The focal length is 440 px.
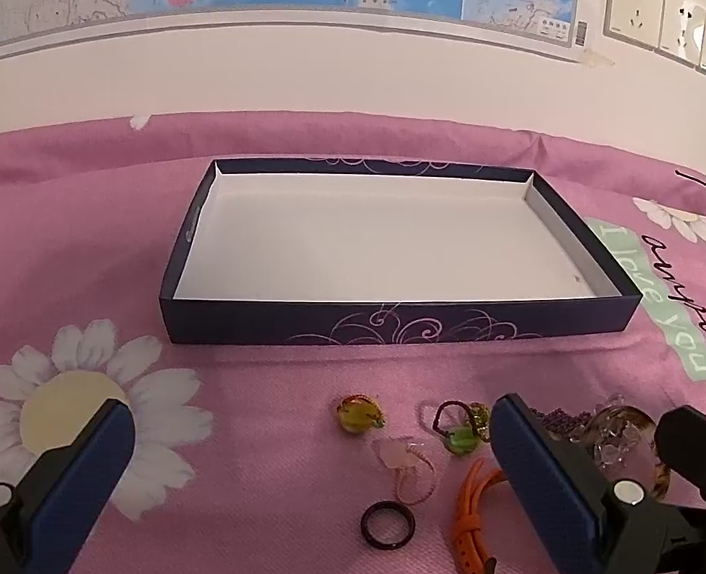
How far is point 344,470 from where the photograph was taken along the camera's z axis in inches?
7.20

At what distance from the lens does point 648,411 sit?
214 mm

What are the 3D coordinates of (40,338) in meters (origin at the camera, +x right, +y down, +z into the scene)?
(-0.185, 0.032, 0.215)

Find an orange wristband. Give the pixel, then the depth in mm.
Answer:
[473,541], 152 mm

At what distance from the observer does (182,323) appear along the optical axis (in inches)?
8.69

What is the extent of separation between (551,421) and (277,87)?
389 mm

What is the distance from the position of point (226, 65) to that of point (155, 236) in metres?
0.21

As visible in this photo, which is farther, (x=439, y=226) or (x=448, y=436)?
(x=439, y=226)

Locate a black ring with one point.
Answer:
(386, 525)

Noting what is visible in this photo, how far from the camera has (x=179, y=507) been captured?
6.19 inches

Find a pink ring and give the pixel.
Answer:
(407, 464)

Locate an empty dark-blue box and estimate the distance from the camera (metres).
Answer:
[400,325], 0.236 metres

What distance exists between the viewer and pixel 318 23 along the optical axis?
0.38 m

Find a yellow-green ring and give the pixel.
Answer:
(359, 415)

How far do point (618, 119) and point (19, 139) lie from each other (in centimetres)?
72.7

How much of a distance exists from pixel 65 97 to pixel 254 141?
23.4 centimetres

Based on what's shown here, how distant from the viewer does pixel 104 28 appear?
35.0 centimetres

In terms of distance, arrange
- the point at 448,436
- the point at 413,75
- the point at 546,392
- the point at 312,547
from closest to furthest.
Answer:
the point at 312,547 < the point at 448,436 < the point at 546,392 < the point at 413,75

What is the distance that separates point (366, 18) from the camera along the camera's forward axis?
14.96 inches

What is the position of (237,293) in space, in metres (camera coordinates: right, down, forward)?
(-0.070, 0.004, 0.265)

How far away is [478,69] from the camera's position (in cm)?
41.7

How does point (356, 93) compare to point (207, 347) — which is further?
point (356, 93)
